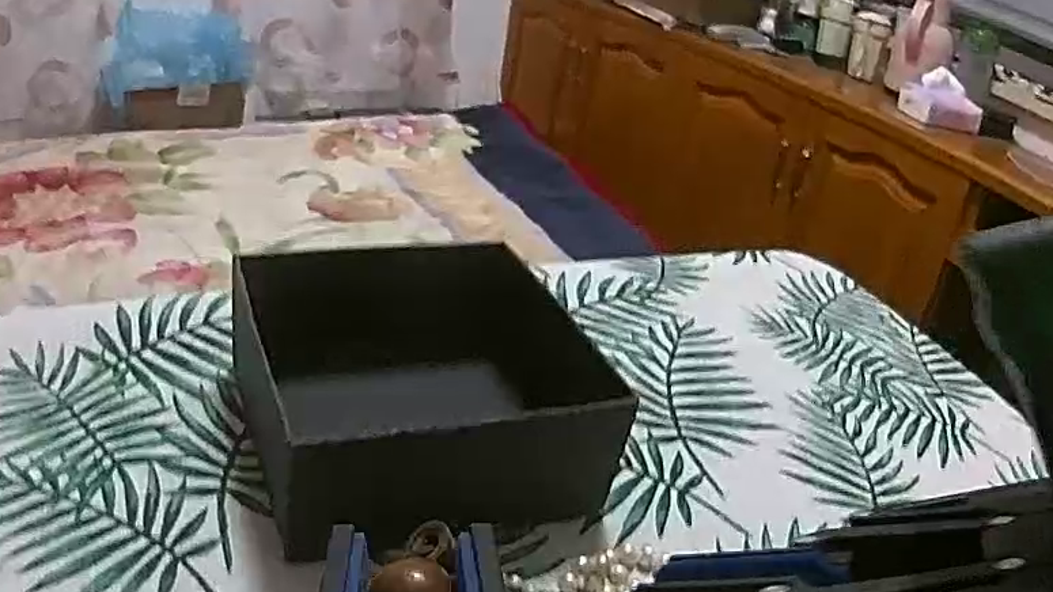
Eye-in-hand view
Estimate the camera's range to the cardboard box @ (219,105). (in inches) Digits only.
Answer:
76.3
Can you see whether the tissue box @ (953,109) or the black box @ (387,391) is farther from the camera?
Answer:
tissue box
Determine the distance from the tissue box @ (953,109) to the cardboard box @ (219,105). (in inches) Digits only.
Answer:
64.0
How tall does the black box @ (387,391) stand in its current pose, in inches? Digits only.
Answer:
2.2
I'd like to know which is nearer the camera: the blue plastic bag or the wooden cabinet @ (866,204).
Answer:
wooden cabinet
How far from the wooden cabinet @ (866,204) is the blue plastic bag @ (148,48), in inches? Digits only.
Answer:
66.8
